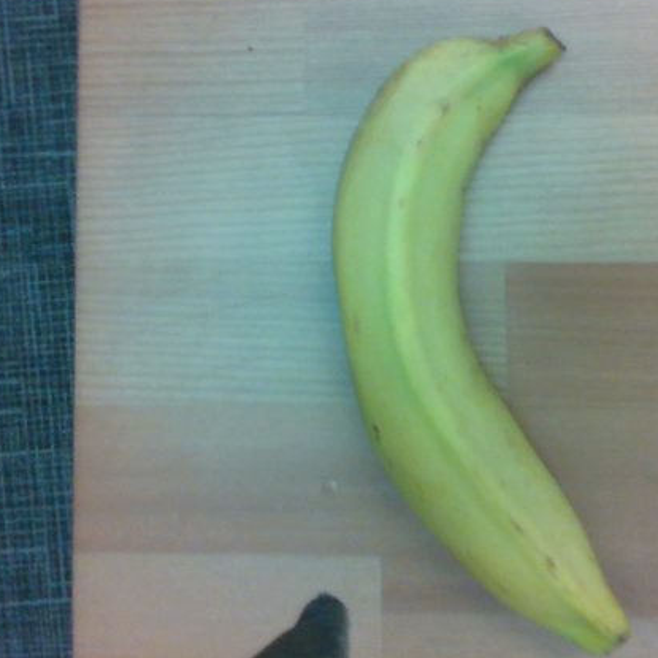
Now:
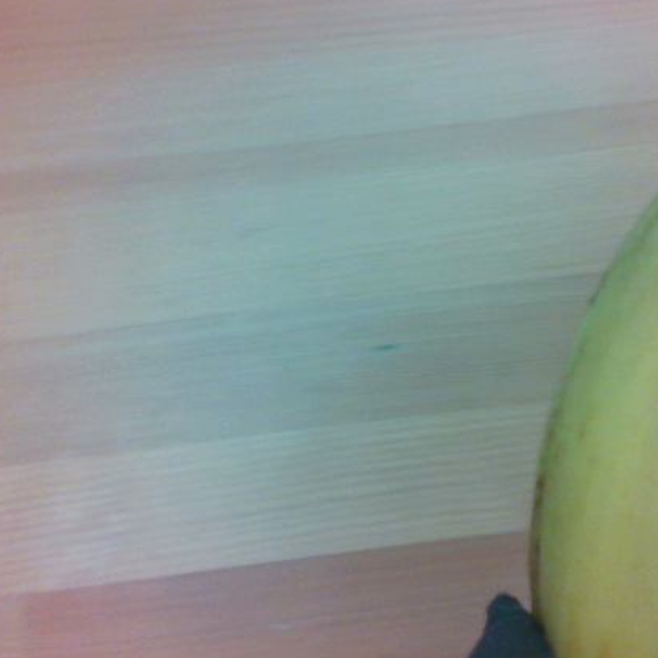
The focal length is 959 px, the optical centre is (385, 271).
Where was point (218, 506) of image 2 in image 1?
[646, 185]
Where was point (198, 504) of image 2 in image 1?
[624, 182]
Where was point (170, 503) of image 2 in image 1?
[592, 177]
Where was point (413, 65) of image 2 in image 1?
out of view
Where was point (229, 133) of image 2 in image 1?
out of view
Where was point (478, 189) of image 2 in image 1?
out of view
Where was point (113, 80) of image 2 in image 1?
out of view
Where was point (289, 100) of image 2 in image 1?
out of view
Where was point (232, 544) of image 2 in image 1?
out of view
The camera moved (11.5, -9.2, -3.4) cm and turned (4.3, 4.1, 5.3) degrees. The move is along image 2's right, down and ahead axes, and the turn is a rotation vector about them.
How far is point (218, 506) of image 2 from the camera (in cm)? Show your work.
Match in image 1: (646, 185)
Lens distortion: small
With the camera's turn undone = (646, 185) rotated by (-4.3, -4.1, -5.3) degrees = (567, 238)
Shift in x = 567 - 218 = 349 px
Pixels from centre = 567 - 385 = 182 px
Depth = (focal length * move right - pixels from centre * move ahead) / shift = (959 * 11.5 - 182 * (-3.4)) / 349 = (11028.5 - (-618.8)) / 349 = 11647.3 / 349 = 33.4 cm
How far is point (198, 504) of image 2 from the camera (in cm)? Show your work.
Match in image 1: (624, 182)
Lens distortion: small
With the camera's turn undone = (624, 182) rotated by (-4.3, -4.1, -5.3) degrees = (546, 237)
Shift in x = 546 - 198 = 348 px
Pixels from centre = 546 - 385 = 161 px
Depth = (focal length * move right - pixels from centre * move ahead) / shift = (959 * 11.5 - 161 * (-3.4)) / 348 = (11028.5 - (-547.4)) / 348 = 11575.9 / 348 = 33.3 cm
